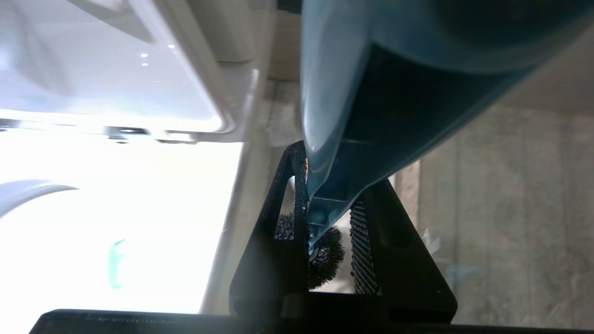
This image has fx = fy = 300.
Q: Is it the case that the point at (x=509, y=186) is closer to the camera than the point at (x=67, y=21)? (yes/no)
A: No.
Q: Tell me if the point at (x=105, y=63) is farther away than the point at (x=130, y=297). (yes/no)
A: No.
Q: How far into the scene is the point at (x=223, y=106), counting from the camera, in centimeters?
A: ~27.8 centimeters.
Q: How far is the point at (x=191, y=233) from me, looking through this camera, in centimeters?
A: ~31.3 centimeters.
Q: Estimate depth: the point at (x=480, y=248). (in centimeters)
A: ~64.1 centimeters.
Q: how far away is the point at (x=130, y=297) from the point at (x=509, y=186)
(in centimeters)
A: ~79.6 centimeters.
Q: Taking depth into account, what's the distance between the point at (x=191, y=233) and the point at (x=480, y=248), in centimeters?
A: ~61.7 centimeters.
